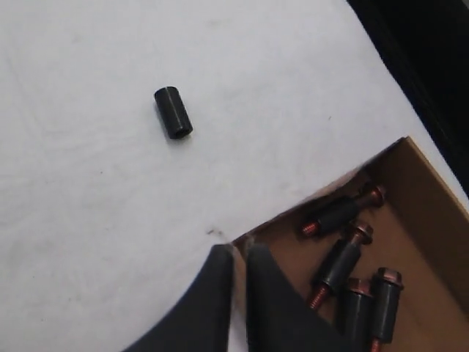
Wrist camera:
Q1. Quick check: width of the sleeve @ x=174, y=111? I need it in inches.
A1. It measures about 0.7 in.

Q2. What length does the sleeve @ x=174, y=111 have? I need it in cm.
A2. It measures roughly 3.4 cm.

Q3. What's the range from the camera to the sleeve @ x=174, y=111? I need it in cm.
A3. About 22.3 cm.

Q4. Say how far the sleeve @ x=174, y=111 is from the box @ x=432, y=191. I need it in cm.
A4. My estimate is 17.0 cm.

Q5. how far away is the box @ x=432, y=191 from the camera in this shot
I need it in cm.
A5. Looks like 22.7 cm.

